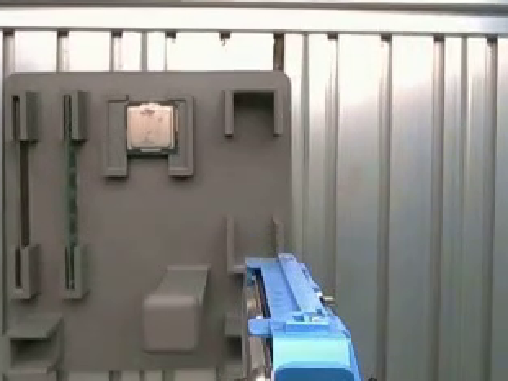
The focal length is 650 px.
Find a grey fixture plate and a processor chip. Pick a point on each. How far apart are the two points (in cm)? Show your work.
Grey fixture plate: at (154, 259), depth ≈ 46.7 cm
Processor chip: at (149, 128), depth ≈ 45.1 cm
Offset across the image ≈ 9.3 cm
Depth offset = 46.7 - 45.1 = 1.6 cm
Straight-line distance = √(offset across the image² + depth offset²) = √(9.3² + 1.6²) = 9.4 cm
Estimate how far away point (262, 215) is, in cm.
46.7
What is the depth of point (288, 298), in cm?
18.6
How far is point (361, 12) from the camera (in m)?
0.473
